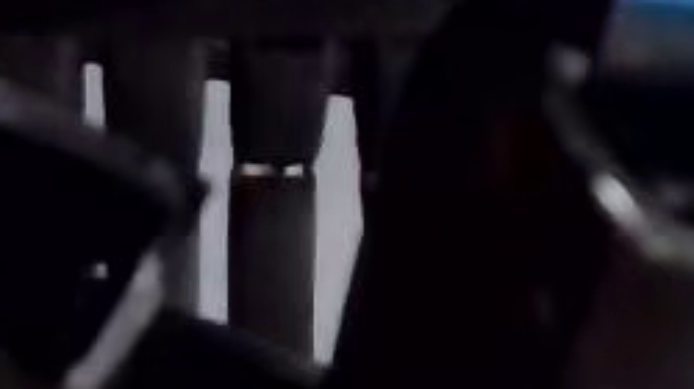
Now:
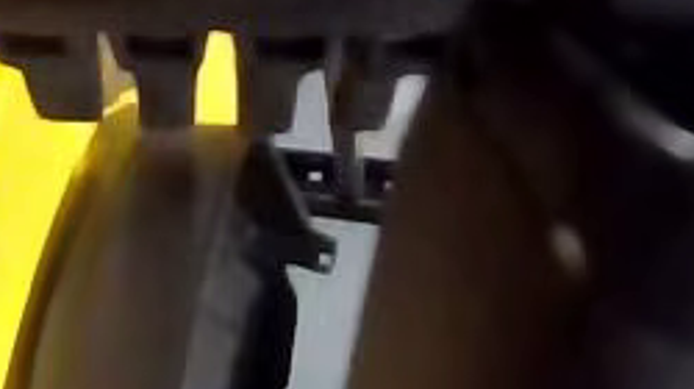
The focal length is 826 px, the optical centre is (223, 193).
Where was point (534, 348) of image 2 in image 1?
on the gripper
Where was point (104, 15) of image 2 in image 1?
on the gripper
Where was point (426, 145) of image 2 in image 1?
on the gripper
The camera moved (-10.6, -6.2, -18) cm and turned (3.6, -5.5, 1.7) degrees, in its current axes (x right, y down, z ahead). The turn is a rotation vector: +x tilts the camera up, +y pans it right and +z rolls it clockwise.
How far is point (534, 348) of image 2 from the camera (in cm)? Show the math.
Match in image 1: it moves with the camera, so can't triangulate
Estimated depth: about 4.8 cm
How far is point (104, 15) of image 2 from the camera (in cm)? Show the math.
Match in image 1: it moves with the camera, so can't triangulate
Estimated depth: about 7.5 cm
